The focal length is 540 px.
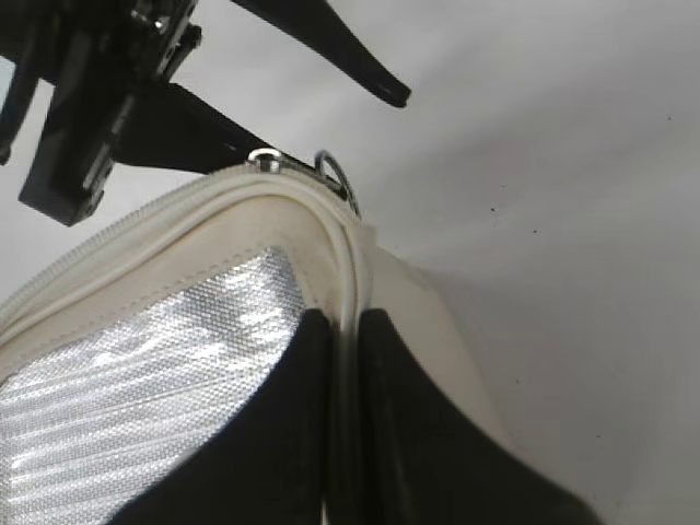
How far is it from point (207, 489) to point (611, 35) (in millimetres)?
244

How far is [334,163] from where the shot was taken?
26.5cm

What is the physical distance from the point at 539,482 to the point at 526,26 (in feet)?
0.771

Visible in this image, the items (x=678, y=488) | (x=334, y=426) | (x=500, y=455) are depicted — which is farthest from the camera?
(x=678, y=488)

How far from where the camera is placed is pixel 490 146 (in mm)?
242

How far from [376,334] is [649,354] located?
0.142 m

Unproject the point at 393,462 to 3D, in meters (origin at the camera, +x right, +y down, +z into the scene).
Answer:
(0.005, 0.027, 0.067)

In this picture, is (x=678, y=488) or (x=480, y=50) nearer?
(x=678, y=488)

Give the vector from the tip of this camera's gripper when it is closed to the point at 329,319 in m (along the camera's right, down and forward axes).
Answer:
(-0.004, -0.009, -0.010)

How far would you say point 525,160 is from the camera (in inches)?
9.20

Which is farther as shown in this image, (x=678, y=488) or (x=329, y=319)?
(x=678, y=488)

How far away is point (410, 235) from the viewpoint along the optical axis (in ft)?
0.803

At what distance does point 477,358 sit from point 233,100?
7.76 inches

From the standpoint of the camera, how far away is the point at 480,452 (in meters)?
0.068

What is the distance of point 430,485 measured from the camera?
2.40 inches

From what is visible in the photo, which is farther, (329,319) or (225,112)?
(225,112)

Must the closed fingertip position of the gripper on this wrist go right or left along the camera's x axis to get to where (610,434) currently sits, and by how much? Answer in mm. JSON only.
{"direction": "right", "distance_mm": 94}

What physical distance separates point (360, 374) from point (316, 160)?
0.181 m

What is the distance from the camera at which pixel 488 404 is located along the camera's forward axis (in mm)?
209

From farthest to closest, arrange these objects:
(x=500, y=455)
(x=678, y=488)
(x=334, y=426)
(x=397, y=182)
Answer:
(x=397, y=182)
(x=678, y=488)
(x=334, y=426)
(x=500, y=455)

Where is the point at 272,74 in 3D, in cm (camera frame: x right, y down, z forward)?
(-4.5, -9.4, 30.2)

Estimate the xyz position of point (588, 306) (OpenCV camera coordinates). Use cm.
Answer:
(9.2, 2.5, 20.9)

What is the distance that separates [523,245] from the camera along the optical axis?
8.84 inches

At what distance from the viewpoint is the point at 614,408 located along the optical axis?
0.646 ft

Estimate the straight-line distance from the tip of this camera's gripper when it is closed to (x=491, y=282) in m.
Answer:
0.120

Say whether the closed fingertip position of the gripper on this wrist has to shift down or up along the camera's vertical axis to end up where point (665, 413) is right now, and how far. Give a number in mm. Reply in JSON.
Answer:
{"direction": "down", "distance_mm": 35}

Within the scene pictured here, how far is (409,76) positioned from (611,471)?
0.629ft
